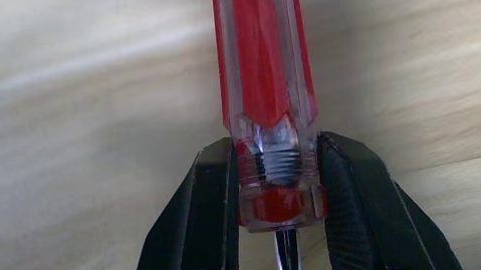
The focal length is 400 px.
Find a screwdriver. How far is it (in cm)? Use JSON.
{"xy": [262, 41], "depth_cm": 9.2}
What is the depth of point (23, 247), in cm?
11.4
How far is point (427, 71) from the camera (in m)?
0.108
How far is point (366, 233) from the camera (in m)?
0.065
